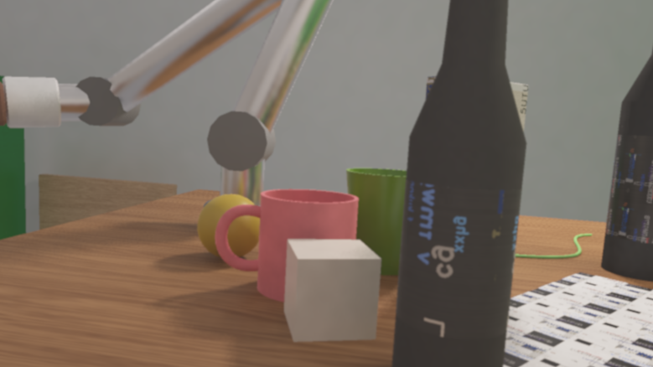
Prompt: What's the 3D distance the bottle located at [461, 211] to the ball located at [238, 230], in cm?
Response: About 29.3 cm

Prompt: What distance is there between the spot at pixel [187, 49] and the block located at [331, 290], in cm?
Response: About 49.6 cm

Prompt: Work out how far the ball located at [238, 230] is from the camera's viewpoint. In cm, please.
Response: About 49.3 cm

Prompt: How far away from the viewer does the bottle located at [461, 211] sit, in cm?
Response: About 24.4 cm

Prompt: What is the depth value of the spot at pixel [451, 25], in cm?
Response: About 25.8 cm

